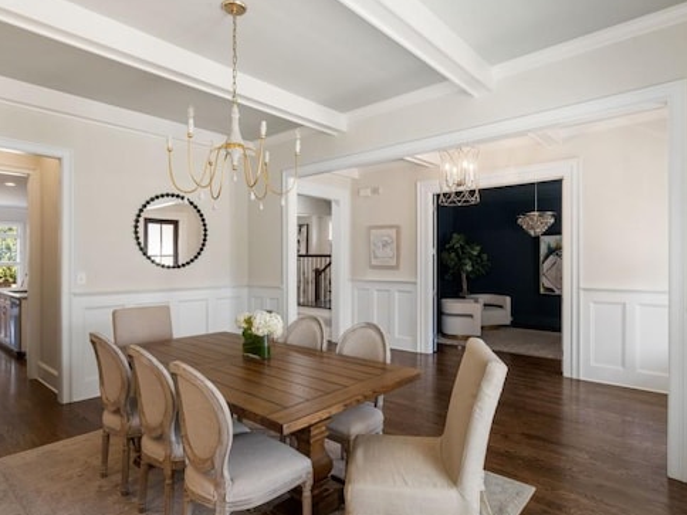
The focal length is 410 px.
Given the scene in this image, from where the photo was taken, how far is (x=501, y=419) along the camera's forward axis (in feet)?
11.3

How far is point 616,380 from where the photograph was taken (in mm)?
4414

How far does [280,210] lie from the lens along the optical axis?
197 inches

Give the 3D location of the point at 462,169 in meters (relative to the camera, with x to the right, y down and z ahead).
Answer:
(1.34, -0.99, 4.72)

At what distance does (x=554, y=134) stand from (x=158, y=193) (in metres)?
4.27

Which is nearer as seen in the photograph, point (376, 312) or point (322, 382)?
point (322, 382)

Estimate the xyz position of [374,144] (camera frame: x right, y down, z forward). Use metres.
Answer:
(0.29, -1.09, 4.01)

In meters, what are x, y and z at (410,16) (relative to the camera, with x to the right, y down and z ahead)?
(0.38, -1.35, 2.33)

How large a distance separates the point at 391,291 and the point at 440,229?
2.05 metres

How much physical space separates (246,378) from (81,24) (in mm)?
2268

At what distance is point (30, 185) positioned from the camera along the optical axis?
15.2 feet

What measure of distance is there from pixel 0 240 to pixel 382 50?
39.6 ft

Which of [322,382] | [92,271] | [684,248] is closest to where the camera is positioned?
[322,382]

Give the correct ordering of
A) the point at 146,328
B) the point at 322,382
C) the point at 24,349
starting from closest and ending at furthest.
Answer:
the point at 322,382 → the point at 146,328 → the point at 24,349

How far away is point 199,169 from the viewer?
15.8 feet

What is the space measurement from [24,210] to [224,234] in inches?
350

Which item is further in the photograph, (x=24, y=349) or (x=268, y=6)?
(x=24, y=349)

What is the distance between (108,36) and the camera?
253 cm

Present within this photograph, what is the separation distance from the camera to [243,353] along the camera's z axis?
8.84 feet

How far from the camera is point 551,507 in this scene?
2218 mm

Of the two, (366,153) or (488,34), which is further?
(366,153)

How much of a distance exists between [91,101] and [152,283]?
185 cm

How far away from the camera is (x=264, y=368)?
239 cm
